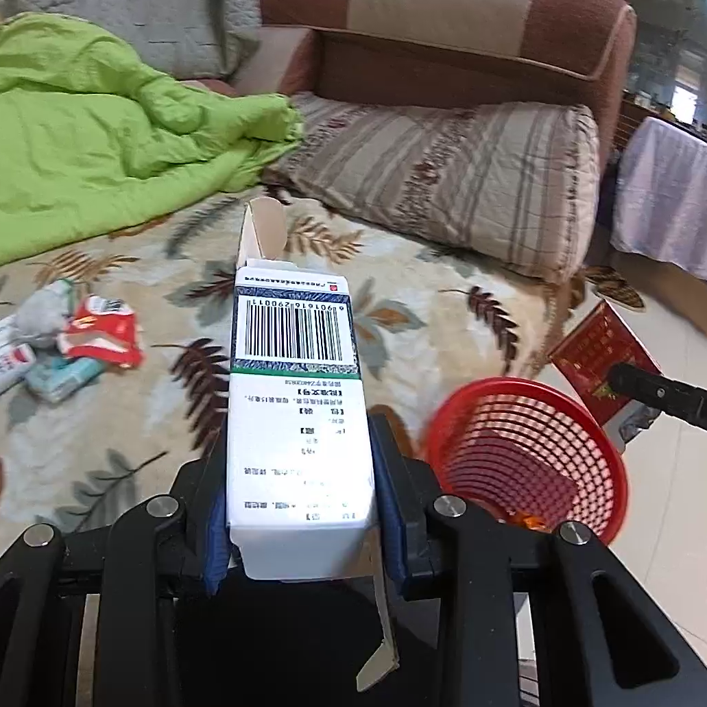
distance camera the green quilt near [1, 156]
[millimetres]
537 mm.
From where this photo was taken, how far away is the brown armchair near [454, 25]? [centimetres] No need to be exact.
64 cm.
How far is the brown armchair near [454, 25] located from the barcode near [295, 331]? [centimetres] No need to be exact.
82 cm.
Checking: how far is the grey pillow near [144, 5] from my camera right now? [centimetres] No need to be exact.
71 cm.
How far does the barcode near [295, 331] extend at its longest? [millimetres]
29 mm.
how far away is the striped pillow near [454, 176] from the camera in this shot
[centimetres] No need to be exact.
63 cm.
